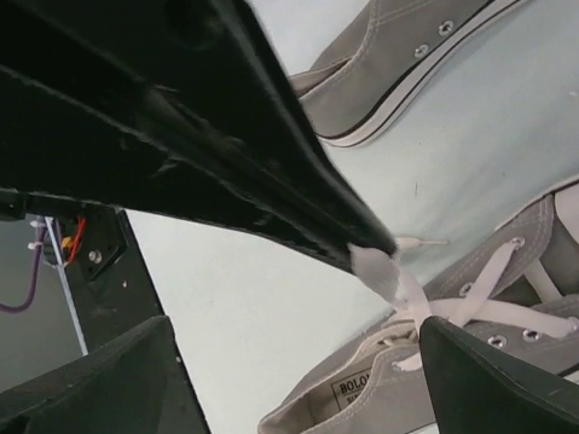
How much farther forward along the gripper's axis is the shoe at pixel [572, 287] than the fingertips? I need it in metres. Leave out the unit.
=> 0.054
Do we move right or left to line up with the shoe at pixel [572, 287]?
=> right
